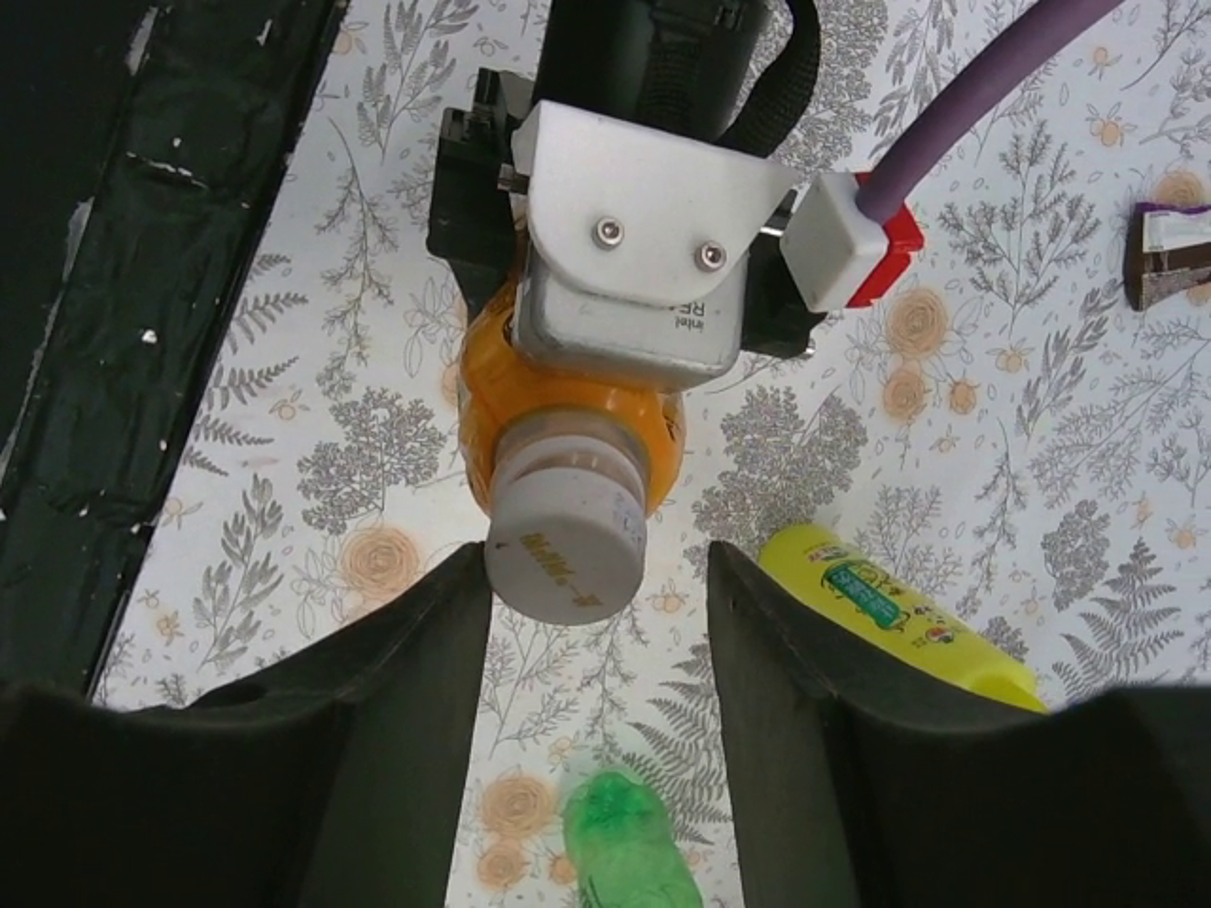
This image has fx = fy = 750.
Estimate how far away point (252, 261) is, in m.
0.351
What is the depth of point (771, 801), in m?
0.091
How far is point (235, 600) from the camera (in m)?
0.382
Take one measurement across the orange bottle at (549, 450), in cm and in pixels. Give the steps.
Physical size ≈ 5.1 cm
Edges: (462, 450), (682, 450)
Apparent size = 682 − 462 = 220 px
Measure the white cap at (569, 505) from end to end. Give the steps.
Physical size ≈ 3.6 cm
Edges: (559, 622), (575, 436)
Apparent size = √((575 − 559)² + (622 − 436)²) = 187 px
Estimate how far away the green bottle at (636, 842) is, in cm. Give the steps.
Physical size ≈ 5.8 cm
Edges: (570, 860), (673, 833)
Apparent size = √((673 − 570)² + (860 − 833)²) = 106 px
Distance = focal length × physical size / apparent size = 750 × 5.8 / 106 = 41.0 cm
